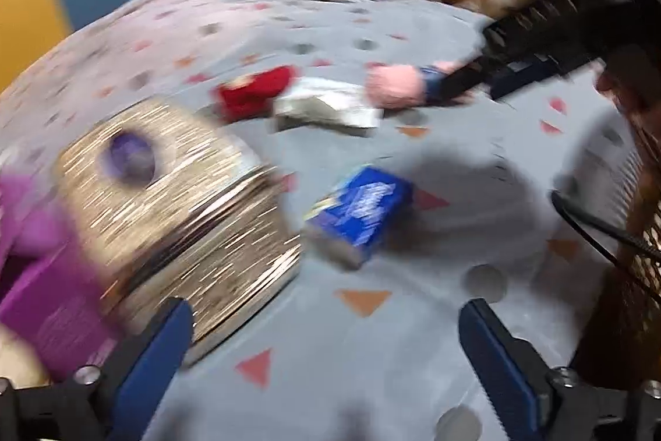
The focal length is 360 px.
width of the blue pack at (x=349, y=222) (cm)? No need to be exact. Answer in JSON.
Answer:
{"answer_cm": 5}
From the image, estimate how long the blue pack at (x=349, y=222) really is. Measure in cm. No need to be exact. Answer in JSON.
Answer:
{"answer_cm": 8}
